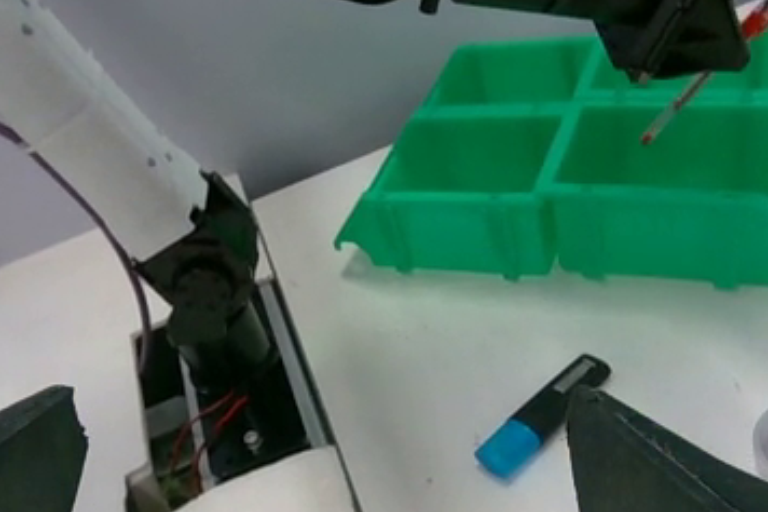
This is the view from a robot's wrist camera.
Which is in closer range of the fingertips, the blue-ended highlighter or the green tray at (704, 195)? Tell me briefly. The nearer one: the blue-ended highlighter.
